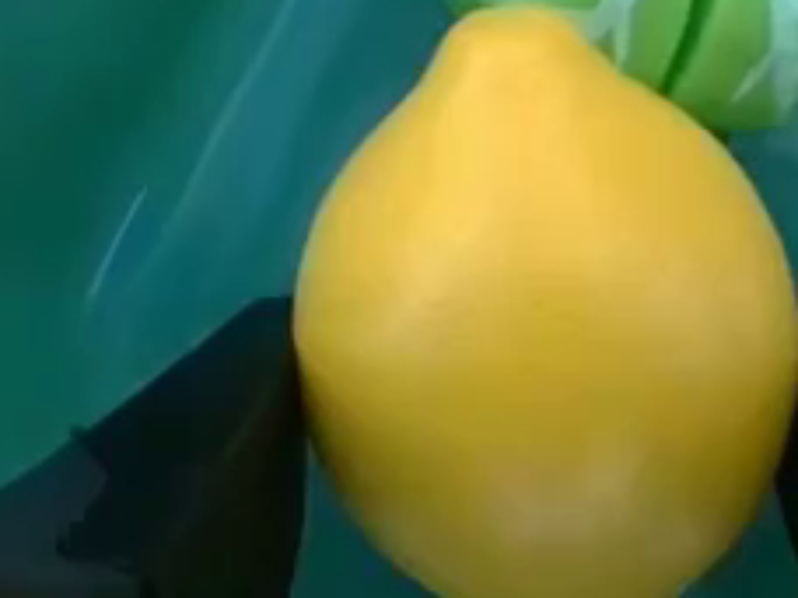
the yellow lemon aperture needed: 1.6 in
